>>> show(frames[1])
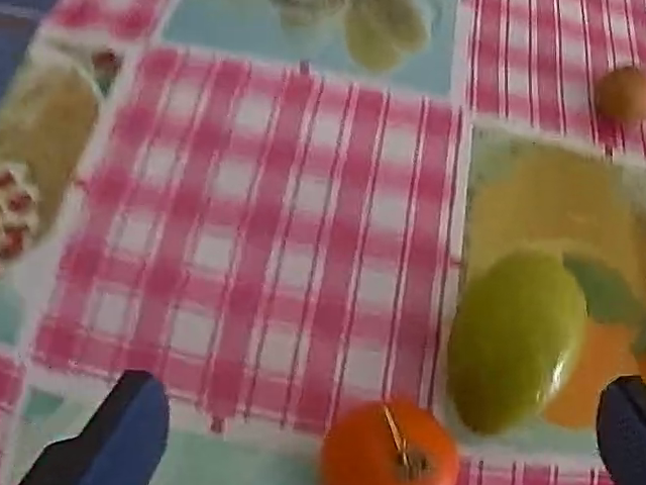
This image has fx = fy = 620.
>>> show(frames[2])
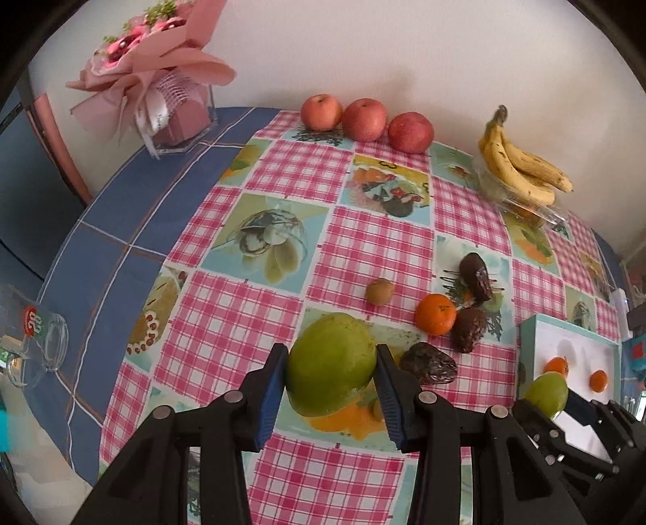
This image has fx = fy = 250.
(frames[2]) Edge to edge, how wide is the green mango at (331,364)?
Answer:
3.6 centimetres
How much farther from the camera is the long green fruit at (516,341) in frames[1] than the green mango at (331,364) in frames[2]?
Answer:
6.6 centimetres
